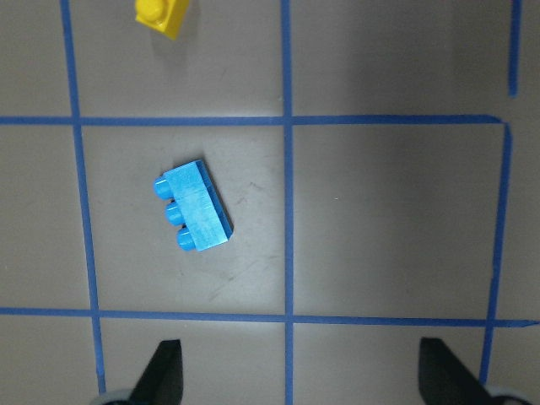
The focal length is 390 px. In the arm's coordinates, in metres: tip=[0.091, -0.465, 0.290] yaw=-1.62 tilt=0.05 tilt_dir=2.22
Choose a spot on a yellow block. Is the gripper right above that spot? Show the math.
Yellow block: pixel (162, 16)
Spot straight below the gripper: (295, 216)
Gap right in the image ≈ -0.128 m
Gap up in the image ≈ 0.208 m
Image right, in the arm's axes = (cos(yaw), sin(yaw)) = (cos(-1.62), sin(-1.62)) = (-0.049, -0.999)
Image up, in the arm's axes = (-sin(yaw), cos(yaw)) = (0.999, -0.049)
Move = gap right × image right + gap up × image up = -0.128 × (-0.049, -0.999) + 0.208 × (0.999, -0.049) = (0.214, 0.118) m
Goal = tip + move = (0.091, -0.465) + (0.214, 0.118) = (0.305, -0.347) m
Distance to move = √(0.214² + 0.118²) = 0.244 m
Lined up (within 0.02 m)? 0.244 ≥ 0.02, so no
